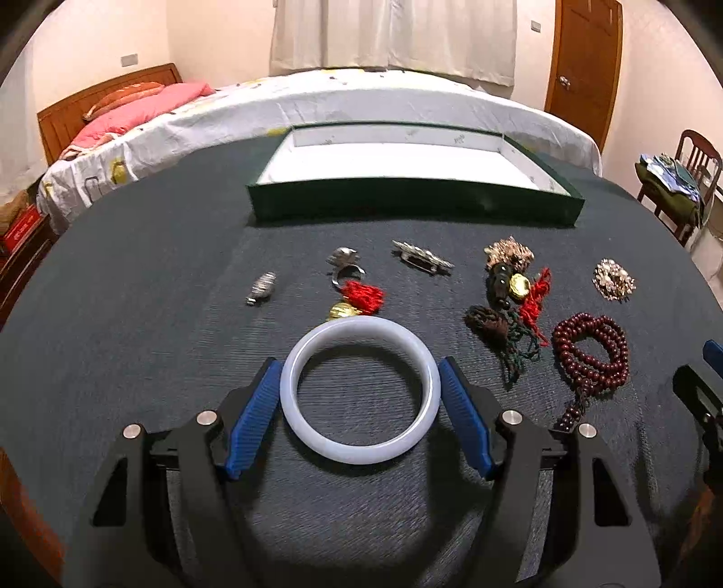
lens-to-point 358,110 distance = 20 inches.
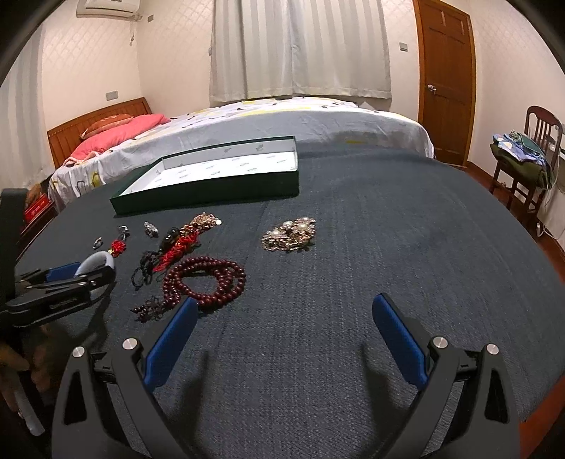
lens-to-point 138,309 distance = 6 inches.
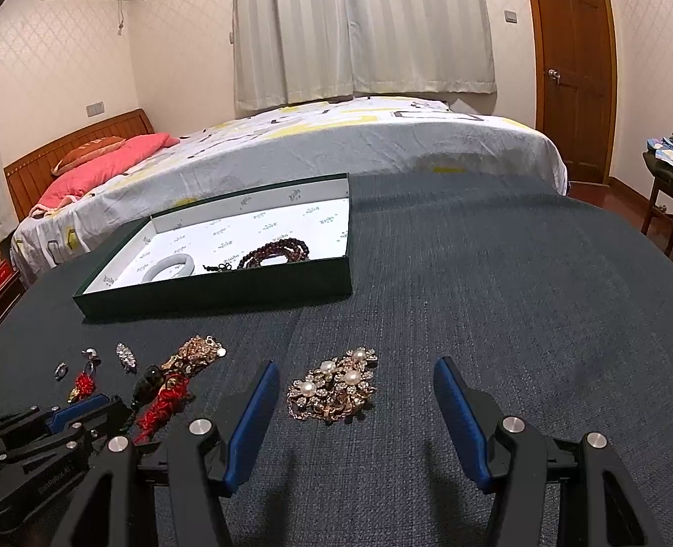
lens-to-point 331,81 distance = 63 inches.
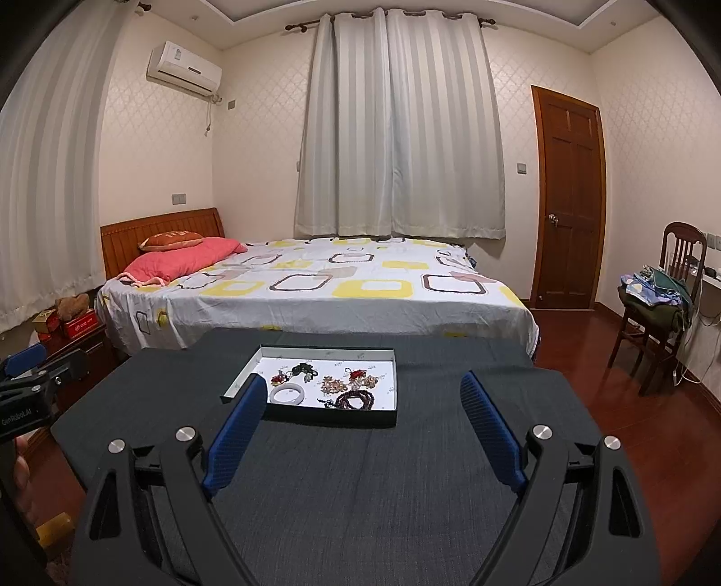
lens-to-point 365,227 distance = 82 inches.
